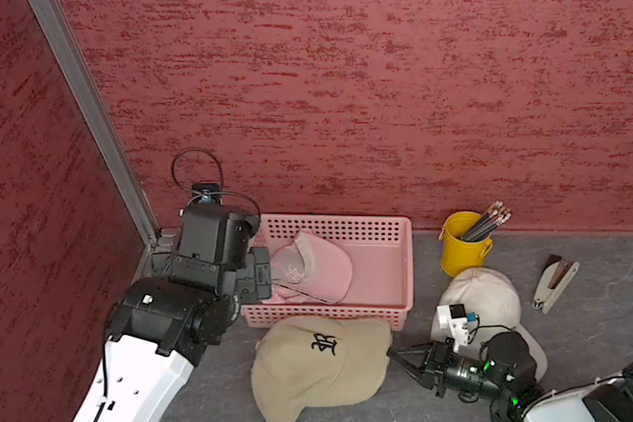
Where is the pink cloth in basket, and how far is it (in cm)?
(309, 270), 113.5 cm
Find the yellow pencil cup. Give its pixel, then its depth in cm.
(460, 255), 110.1 cm
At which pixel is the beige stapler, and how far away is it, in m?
(555, 277), 1.127 m
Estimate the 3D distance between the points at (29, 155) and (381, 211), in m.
0.669
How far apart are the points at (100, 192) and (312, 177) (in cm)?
42.5
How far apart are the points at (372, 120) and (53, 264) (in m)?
0.630
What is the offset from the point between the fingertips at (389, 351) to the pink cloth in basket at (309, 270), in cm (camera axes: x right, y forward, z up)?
-16.7, 27.1, 13.7
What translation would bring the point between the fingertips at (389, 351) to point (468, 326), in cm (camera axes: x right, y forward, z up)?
12.9, 0.4, 4.0
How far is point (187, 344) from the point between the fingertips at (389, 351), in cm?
43.8
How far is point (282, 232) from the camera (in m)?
1.184
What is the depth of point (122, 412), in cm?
43.0
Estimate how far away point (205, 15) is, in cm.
88.2
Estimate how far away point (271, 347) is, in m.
0.881
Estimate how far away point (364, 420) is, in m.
0.941
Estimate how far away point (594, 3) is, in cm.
86.9
